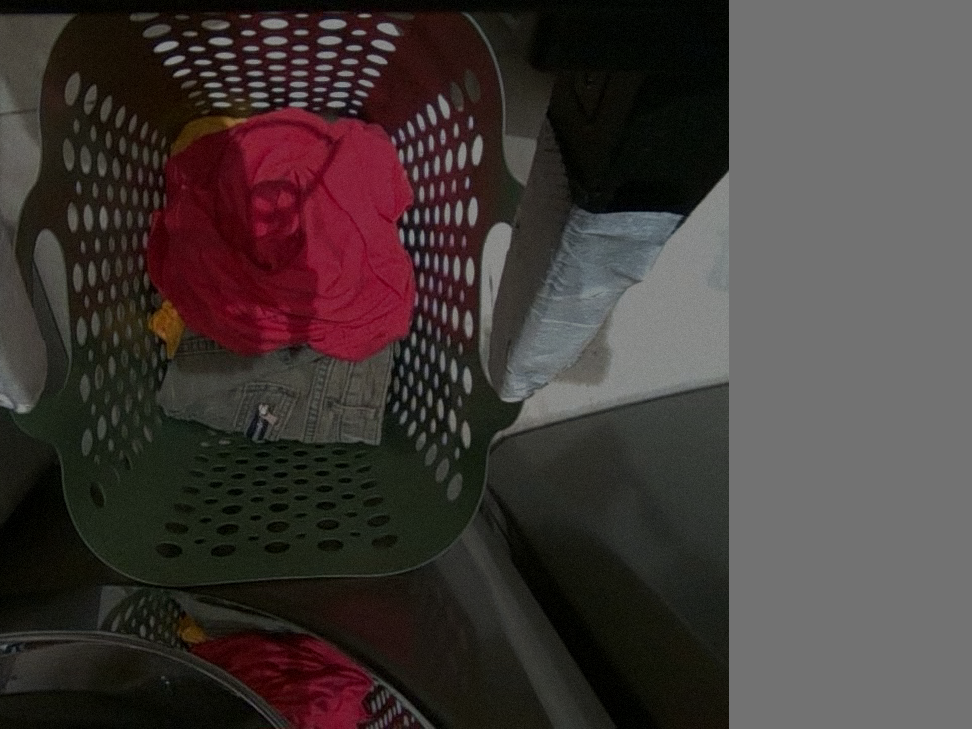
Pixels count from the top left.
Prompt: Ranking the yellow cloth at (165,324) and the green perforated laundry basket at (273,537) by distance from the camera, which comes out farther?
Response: the yellow cloth

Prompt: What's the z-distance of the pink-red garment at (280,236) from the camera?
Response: 541 mm

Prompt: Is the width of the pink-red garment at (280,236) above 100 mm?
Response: yes

